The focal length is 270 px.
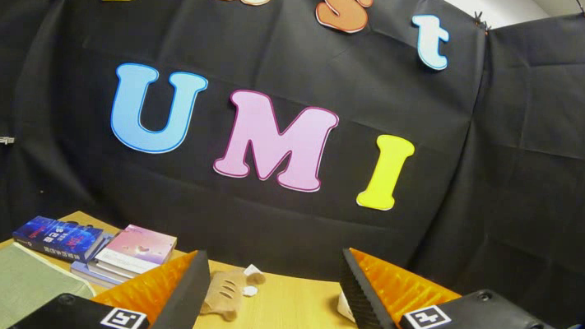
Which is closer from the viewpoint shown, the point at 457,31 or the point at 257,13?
the point at 257,13

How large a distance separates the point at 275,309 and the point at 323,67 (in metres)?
0.875

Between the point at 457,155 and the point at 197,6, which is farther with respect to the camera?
the point at 457,155

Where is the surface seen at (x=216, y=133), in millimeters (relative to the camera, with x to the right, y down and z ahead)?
(-247, -114, 853)

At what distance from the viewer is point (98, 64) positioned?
2.511 ft

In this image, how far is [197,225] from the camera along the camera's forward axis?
88.4cm

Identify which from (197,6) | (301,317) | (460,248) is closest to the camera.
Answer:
(301,317)

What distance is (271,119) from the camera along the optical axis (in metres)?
0.863

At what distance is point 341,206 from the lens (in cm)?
93.6

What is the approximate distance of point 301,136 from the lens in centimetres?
88.2

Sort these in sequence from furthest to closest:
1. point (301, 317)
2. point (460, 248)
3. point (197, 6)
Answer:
point (460, 248) > point (197, 6) > point (301, 317)

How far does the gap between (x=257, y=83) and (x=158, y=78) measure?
13.95 inches

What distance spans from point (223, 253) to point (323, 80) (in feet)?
2.580

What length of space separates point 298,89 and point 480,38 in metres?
1.028

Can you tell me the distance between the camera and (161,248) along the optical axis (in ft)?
2.149

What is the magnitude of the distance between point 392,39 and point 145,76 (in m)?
0.943

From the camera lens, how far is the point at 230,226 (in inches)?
35.21

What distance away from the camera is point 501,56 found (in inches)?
35.78

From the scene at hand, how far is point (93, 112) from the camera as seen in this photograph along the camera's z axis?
2.600 feet

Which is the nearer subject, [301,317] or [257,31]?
[301,317]

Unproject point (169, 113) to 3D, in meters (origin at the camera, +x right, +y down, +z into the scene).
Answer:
(-0.416, -0.191, 0.828)

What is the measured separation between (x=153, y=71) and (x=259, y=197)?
2.067ft

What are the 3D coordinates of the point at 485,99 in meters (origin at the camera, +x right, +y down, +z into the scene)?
(0.890, -0.318, 0.968)
